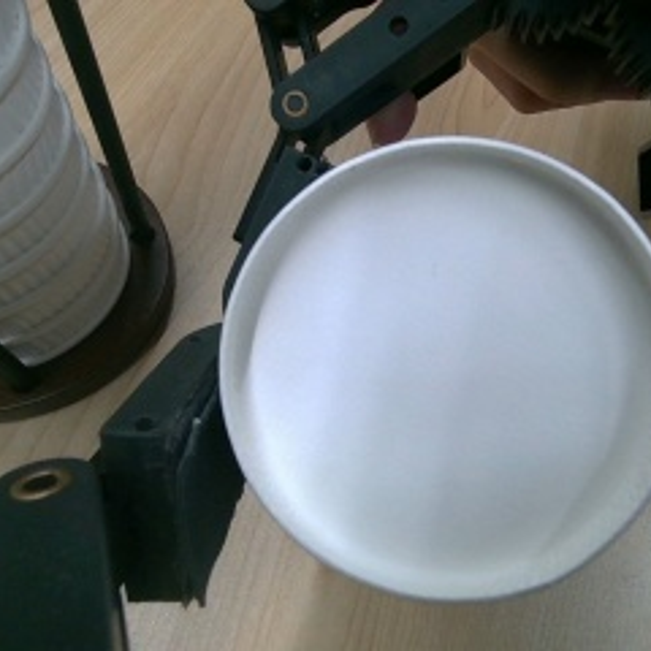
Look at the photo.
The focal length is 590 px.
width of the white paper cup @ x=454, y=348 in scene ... 5.6 centimetres.
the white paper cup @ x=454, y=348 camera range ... 7.5 centimetres.
